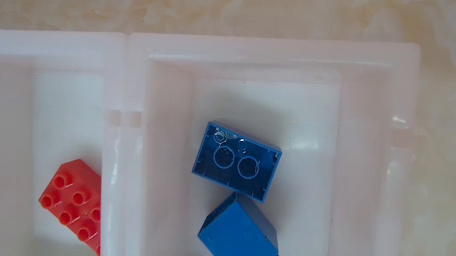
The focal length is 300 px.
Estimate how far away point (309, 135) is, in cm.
19.9
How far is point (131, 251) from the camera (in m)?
0.14
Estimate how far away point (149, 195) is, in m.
0.14
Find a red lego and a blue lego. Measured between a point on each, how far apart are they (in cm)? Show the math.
Red lego: at (70, 198), depth ~ 20.0 cm
Blue lego: at (238, 161), depth ~ 18.3 cm
Gap across the image ~ 11.6 cm
Depth gap = 20.0 - 18.3 = 1.7 cm
Total distance = sqrt(gap across the image**2 + depth gap**2) = sqrt(11.6**2 + 1.7**2) = 11.7 cm
